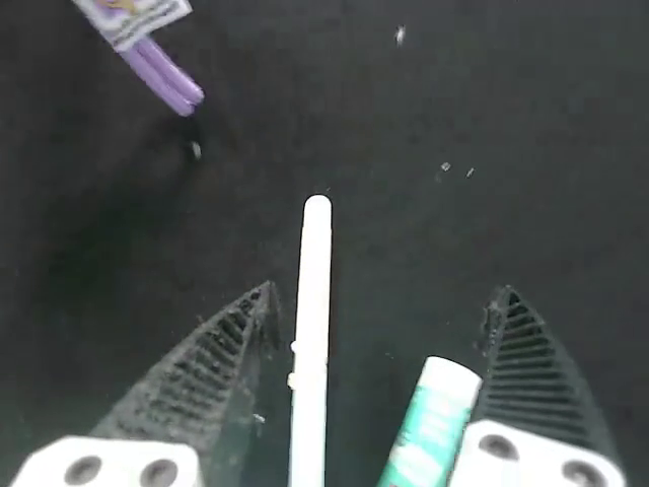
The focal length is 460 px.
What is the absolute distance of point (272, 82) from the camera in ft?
0.796

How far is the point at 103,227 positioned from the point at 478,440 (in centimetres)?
19.1

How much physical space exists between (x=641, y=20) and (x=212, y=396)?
0.318 metres

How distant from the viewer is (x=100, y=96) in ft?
0.781

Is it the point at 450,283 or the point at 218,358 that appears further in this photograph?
the point at 450,283

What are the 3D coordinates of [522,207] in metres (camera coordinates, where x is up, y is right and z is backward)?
(0.015, 0.098, -0.222)

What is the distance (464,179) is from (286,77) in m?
0.106

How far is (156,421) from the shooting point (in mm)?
86

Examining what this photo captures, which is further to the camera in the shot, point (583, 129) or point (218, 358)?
point (583, 129)

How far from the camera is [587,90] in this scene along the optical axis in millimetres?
248

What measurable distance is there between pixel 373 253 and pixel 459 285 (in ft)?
0.136

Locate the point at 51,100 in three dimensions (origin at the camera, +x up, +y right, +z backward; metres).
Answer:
(0.070, -0.136, -0.236)

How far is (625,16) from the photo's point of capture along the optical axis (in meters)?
0.269

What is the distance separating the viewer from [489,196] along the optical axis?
22.4cm

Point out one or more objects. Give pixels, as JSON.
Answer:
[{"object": "green-and-white tube", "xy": [430, 416]}, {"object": "white pen", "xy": [311, 315]}]

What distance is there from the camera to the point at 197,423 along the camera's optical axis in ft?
0.283

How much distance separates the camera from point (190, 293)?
20.3 cm
